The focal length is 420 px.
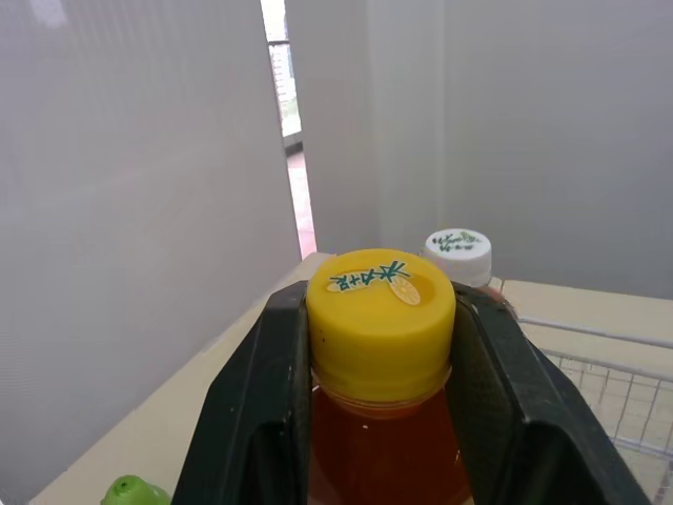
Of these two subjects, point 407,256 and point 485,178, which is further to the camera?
point 485,178

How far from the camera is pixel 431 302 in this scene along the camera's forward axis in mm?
80

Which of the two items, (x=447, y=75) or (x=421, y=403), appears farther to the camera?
(x=447, y=75)

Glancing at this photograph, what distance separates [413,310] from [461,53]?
0.869 metres

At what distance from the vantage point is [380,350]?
0.241 feet

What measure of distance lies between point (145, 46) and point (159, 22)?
0.046 meters

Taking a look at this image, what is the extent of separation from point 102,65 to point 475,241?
1.934ft

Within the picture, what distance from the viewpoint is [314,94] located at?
0.882 m

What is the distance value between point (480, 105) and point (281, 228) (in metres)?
0.499

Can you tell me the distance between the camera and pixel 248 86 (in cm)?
79.7

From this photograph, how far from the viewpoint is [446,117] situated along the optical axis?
34.26 inches

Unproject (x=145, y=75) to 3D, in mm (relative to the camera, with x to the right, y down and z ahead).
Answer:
(-288, -266, 616)

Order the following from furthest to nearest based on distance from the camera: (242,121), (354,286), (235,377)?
1. (242,121)
2. (354,286)
3. (235,377)

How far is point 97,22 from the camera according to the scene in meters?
0.547

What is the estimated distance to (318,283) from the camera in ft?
0.288

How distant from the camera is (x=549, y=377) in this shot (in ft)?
0.202

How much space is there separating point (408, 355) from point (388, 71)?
0.856 m

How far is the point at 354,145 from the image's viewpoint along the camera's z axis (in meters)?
0.888

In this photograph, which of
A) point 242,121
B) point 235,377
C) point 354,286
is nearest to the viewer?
point 235,377

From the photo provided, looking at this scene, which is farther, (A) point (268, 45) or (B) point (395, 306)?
(A) point (268, 45)

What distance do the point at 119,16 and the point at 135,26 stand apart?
2.4 cm

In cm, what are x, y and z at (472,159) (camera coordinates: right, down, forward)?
(28.7, -19.9, 88.1)

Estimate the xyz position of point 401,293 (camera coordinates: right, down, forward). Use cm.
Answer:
(1.3, 0.8, 8.3)
